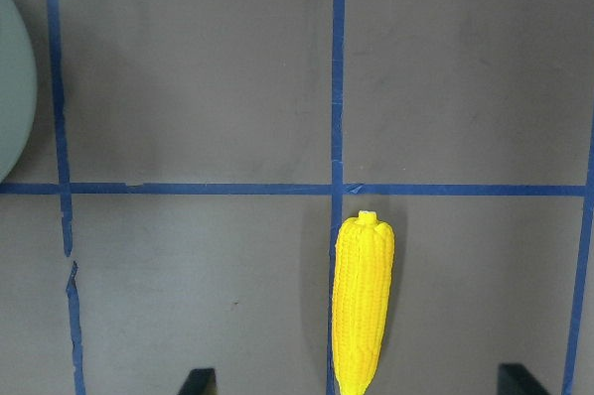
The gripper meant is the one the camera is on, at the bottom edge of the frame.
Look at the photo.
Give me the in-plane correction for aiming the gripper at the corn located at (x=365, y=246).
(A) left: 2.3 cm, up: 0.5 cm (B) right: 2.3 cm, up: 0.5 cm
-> (B) right: 2.3 cm, up: 0.5 cm
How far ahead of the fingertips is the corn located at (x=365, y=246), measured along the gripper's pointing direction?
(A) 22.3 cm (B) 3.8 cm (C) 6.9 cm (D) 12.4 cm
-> (A) 22.3 cm
